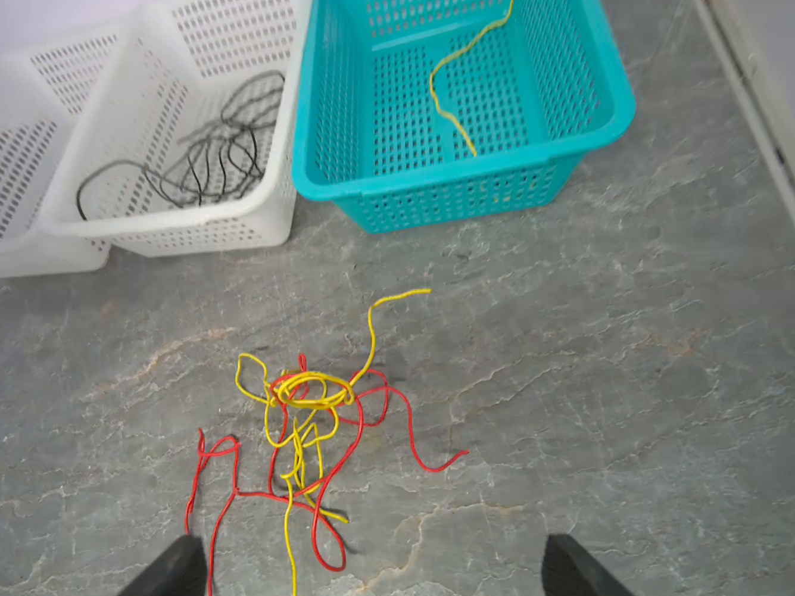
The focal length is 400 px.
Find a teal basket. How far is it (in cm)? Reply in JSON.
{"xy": [539, 93], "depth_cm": 42.4}
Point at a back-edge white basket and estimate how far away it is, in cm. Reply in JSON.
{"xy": [198, 40], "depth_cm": 54.3}
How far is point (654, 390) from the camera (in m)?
0.306
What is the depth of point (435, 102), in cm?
46.9
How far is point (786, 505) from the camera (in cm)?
26.1
